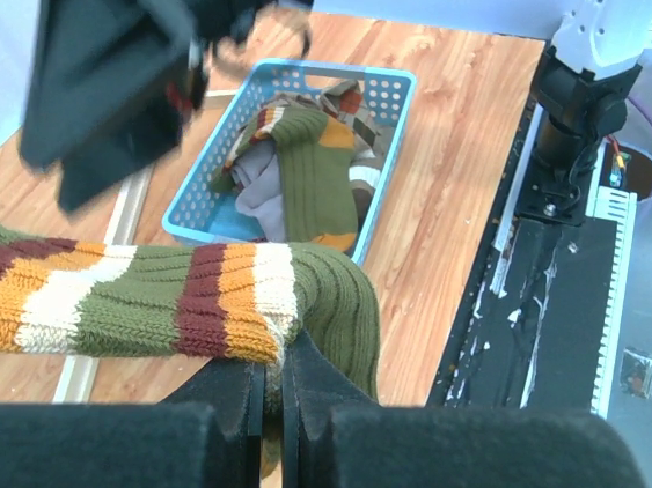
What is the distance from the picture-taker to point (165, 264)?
13.5 cm

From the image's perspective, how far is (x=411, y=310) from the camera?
52.5 centimetres

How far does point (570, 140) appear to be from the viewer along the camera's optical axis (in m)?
0.566

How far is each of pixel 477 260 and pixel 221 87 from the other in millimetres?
466

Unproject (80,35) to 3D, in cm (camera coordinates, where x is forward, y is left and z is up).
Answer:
(19.7, 10.1, 8.6)

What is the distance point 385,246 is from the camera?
1.880ft

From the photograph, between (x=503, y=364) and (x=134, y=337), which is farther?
(x=503, y=364)

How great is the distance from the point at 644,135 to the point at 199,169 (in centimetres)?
53.7

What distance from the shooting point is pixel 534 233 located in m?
0.571

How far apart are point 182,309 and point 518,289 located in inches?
18.65

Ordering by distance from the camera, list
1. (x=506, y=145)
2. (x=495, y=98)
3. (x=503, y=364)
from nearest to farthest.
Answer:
(x=503, y=364) → (x=506, y=145) → (x=495, y=98)

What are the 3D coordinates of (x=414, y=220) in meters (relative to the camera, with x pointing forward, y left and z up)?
(0.593, -0.100, 0.027)

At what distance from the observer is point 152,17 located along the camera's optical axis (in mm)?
203

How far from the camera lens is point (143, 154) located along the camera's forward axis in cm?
29.5

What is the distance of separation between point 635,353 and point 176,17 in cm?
48.6

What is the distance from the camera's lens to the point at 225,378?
0.294 feet

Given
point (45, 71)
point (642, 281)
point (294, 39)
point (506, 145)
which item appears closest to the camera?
point (45, 71)

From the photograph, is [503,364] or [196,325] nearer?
[196,325]

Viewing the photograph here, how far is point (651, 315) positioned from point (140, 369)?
508 millimetres

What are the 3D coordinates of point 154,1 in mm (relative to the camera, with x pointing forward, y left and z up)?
(200, 70, 99)

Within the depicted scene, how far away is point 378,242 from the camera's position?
1.896 feet

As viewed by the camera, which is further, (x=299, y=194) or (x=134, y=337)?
(x=299, y=194)

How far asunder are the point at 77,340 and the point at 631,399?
0.491 metres
